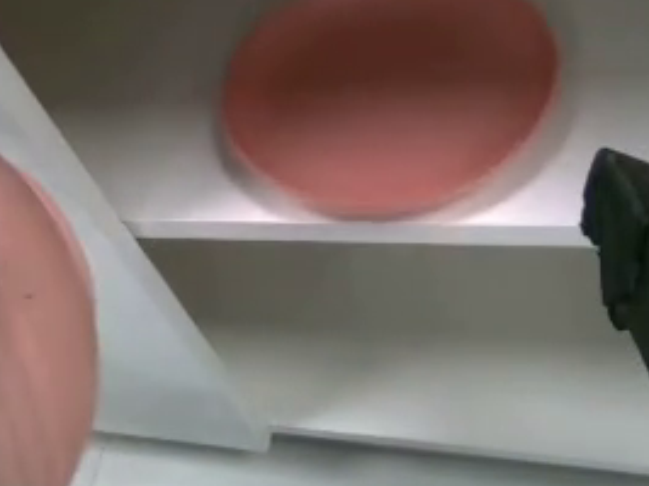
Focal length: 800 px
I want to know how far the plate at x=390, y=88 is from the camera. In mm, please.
402 mm
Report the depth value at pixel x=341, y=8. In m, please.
0.434 m
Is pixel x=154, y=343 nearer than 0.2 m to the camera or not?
no
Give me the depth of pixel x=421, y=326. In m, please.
0.653 m
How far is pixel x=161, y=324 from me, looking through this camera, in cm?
47.7 cm
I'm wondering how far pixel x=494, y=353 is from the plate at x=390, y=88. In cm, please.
29.7 cm
